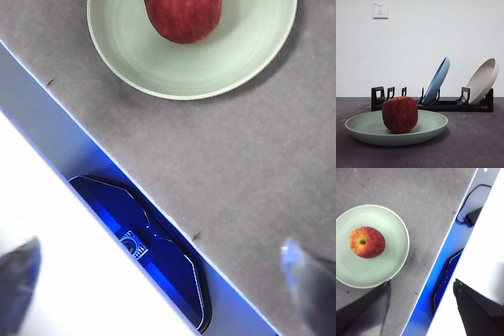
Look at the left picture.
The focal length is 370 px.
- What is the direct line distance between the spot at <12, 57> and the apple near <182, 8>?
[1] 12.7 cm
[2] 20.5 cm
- 2
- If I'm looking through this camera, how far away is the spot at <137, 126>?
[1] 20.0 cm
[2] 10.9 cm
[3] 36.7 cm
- 3
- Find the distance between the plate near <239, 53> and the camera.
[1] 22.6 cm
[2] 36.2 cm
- 2
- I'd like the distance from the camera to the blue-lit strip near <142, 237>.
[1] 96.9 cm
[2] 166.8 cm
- 1
